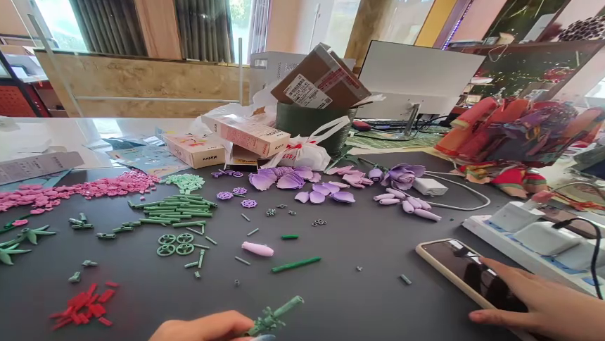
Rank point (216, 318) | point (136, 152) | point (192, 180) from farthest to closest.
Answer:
point (136, 152) → point (192, 180) → point (216, 318)

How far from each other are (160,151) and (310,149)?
42.1 cm

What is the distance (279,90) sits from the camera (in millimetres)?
694

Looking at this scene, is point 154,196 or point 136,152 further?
point 136,152

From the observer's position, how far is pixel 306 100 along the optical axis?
684 mm

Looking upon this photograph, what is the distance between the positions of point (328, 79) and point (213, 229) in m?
0.569

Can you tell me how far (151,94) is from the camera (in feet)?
6.929

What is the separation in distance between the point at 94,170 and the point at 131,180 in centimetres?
13.0

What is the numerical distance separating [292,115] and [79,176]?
585 millimetres

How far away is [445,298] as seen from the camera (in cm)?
27.7

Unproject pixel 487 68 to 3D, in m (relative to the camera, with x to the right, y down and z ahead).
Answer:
(1.960, -1.428, 3.002)

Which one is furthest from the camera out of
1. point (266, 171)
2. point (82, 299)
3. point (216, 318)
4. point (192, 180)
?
point (266, 171)

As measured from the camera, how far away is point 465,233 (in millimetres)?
423

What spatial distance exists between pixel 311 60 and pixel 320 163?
341mm

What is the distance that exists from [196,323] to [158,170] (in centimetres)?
46.9

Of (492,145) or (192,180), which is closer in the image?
(192,180)

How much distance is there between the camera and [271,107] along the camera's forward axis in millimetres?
875

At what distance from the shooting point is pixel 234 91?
7.423 feet

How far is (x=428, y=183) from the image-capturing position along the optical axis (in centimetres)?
56.5

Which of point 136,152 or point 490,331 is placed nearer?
point 490,331

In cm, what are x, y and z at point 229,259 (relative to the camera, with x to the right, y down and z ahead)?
(-9.7, 15.8, 26.5)

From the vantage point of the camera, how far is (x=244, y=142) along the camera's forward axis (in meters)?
0.543

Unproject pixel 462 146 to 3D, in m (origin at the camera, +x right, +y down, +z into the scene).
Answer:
(0.511, -0.094, 0.837)
